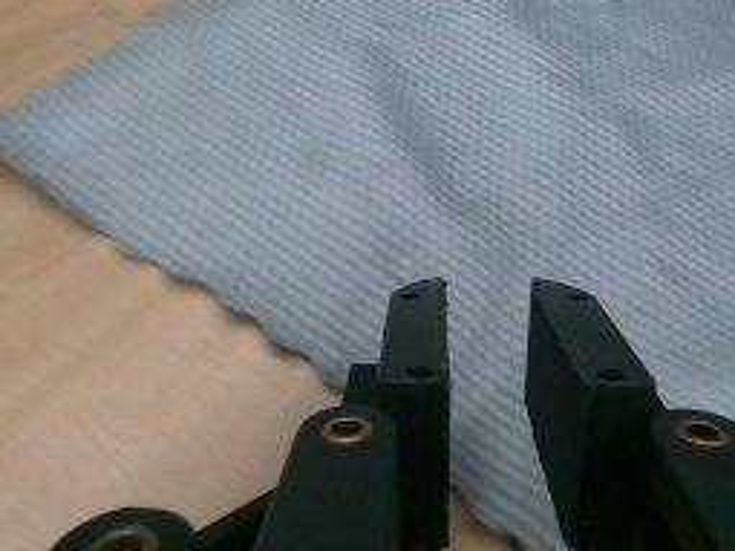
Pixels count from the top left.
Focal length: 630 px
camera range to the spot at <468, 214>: 16.0 cm
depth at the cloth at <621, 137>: 17.5 cm
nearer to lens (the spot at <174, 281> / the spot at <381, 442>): the spot at <381, 442>
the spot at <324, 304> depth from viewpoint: 14.5 cm
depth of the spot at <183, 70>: 17.7 cm
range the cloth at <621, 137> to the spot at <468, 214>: 5.5 cm
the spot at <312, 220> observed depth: 15.7 cm
